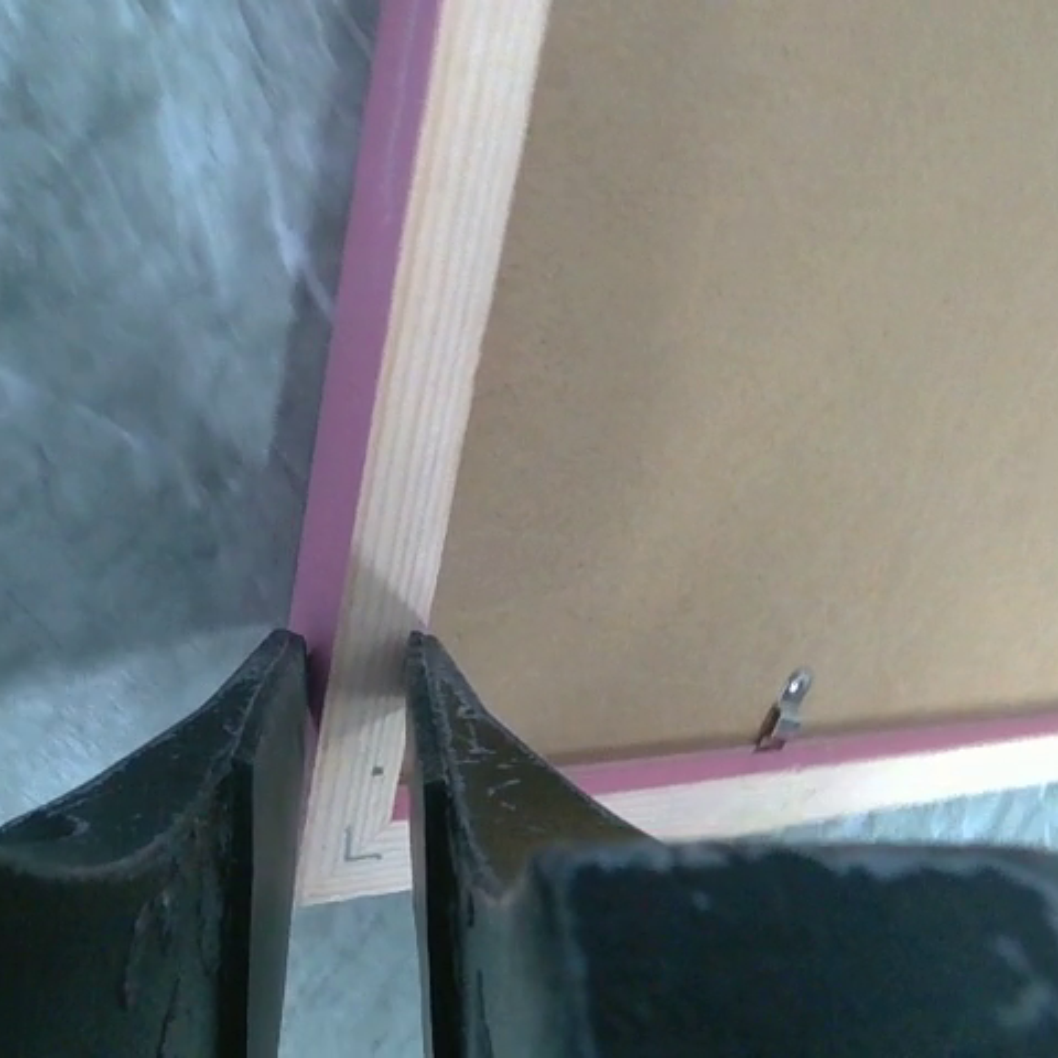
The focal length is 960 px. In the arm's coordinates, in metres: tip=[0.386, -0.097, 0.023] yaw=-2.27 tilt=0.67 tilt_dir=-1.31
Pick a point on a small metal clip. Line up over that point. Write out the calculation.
Small metal clip: at (781, 728)
Going straight down, the gripper lands at: (356, 643)
Gap right in the picture ~ 0.109 m
Gap up in the picture ~ -0.048 m
Picture right, in the arm's axes = (cos(yaw), sin(yaw)) = (cos(-2.27), sin(-2.27)) = (-0.644, -0.765)
Picture up, in the arm's axes = (-sin(yaw), cos(yaw)) = (0.765, -0.644)
Move = gap right * picture right + gap up * picture up = 0.109 * (-0.644, -0.765) + (-0.048) * (0.765, -0.644) = (-0.107, -0.052) m
Target = tip + move = (0.386, -0.097) + (-0.107, -0.052) = (0.279, -0.149) m
Distance to move = sqrt((-0.107)**2 + (-0.052)**2) = 0.119 m
Lined up already (within 0.02 m)? 0.119 >= 0.02, so no
